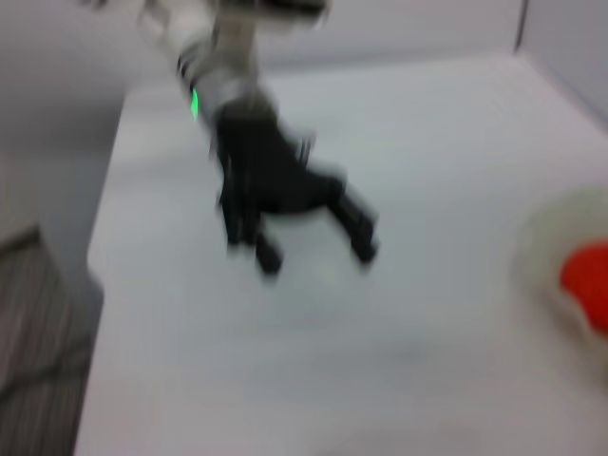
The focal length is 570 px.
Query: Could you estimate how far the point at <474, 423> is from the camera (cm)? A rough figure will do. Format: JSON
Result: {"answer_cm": 40}
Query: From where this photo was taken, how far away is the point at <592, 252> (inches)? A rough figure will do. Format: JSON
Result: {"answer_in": 18}
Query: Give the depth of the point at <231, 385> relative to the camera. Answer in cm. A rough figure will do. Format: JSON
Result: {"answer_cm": 42}
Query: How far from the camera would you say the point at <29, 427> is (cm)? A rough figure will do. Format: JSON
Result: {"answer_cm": 116}
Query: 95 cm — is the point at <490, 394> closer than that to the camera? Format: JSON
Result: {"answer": true}
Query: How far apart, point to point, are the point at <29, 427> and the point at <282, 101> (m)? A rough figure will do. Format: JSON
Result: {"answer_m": 0.87}
